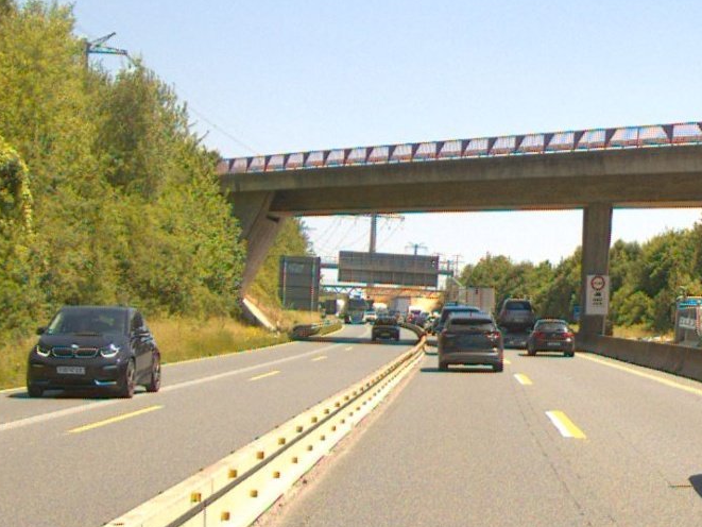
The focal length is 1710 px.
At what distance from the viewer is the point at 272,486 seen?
14.1 meters

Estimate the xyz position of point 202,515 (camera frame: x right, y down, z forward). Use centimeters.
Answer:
(-89, 145, 1044)

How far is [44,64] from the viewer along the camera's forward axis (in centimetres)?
5999

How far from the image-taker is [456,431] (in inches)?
898

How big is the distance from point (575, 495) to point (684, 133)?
65.4 m

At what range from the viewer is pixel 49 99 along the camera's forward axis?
60.1 m

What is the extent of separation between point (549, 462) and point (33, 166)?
34.7 metres

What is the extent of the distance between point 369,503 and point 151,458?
4.95 meters

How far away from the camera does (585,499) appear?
47.2 feet

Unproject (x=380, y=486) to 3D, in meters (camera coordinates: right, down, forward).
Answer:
(0.27, 1.90, 15.41)

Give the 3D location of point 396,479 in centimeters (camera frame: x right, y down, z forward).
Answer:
(43, 193, 1605)

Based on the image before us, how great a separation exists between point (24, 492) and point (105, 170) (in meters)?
46.6

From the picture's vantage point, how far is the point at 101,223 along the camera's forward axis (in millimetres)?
60919

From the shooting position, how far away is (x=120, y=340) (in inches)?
1263

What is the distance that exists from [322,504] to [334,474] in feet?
8.56

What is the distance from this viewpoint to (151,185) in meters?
71.3

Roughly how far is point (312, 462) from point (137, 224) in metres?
48.9

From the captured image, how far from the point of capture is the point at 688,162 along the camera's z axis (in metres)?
77.8
